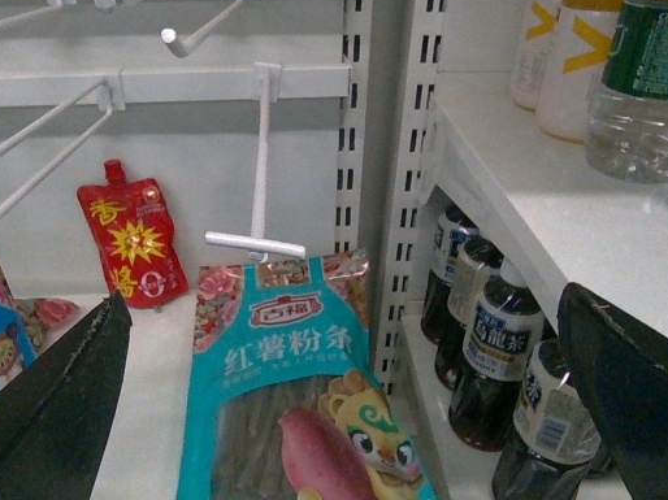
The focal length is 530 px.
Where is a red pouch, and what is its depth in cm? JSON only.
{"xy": [128, 214], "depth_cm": 56.7}
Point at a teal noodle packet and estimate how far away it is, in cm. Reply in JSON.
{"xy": [291, 421], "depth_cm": 41.9}
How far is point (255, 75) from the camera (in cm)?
48.1
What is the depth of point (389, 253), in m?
0.642
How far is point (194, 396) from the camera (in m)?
0.476
